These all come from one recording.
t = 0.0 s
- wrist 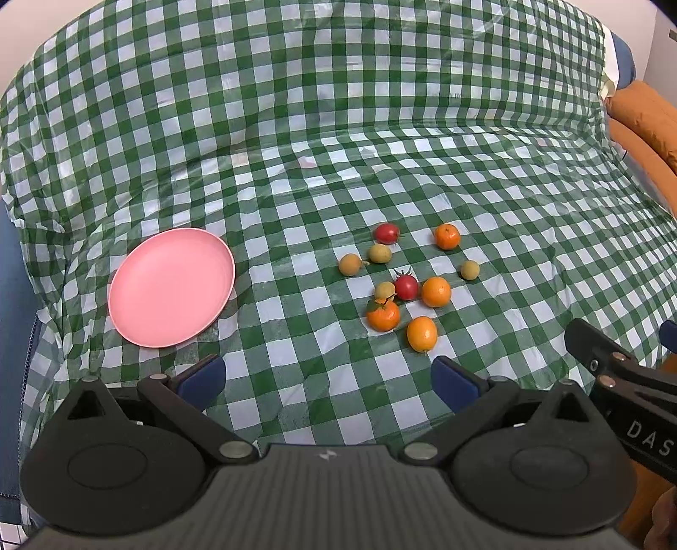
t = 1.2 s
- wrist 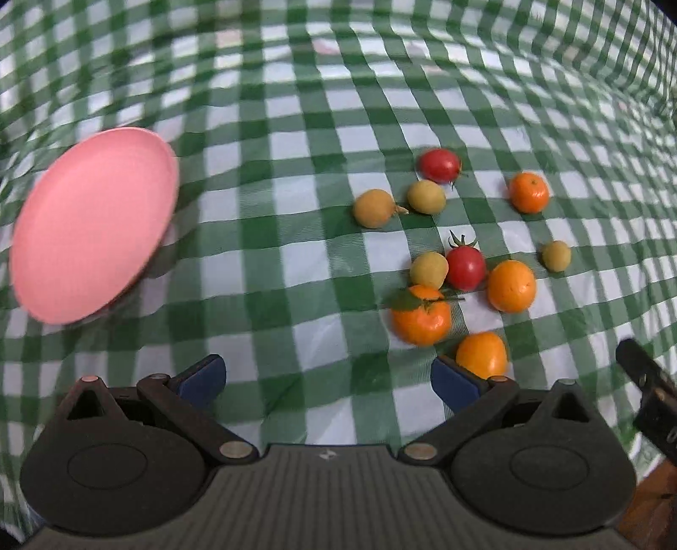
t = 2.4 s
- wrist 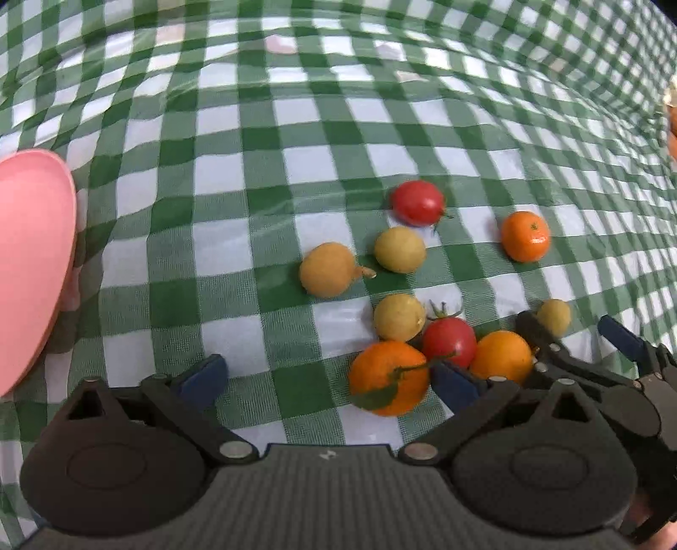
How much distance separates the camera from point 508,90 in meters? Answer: 0.282 m
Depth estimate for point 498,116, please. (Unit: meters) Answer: 0.250 m
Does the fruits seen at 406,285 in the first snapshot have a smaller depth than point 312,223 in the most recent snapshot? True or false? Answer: false
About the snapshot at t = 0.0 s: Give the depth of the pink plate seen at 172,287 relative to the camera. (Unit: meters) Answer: 0.411 m
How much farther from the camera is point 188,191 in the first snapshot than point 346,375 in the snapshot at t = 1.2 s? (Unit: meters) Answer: 0.341 m
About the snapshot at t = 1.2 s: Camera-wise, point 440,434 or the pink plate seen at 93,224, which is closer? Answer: point 440,434
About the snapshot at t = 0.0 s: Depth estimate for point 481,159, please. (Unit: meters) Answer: 0.570 m
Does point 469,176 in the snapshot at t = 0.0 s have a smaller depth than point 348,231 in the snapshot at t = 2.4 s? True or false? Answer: false
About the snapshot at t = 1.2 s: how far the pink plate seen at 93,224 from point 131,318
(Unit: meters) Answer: 0.109 m
